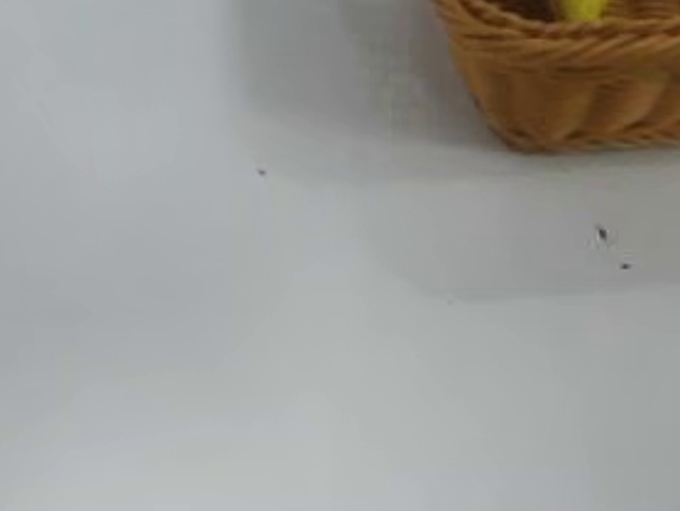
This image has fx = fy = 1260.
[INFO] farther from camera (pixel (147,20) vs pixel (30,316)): pixel (147,20)
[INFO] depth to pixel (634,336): 13.9 inches
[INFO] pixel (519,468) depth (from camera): 12.8 inches
